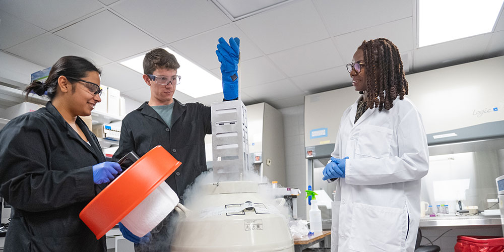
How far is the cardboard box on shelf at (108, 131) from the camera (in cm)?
341.6
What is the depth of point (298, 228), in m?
2.449
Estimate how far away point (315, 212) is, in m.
2.807
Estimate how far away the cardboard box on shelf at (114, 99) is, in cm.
353.3
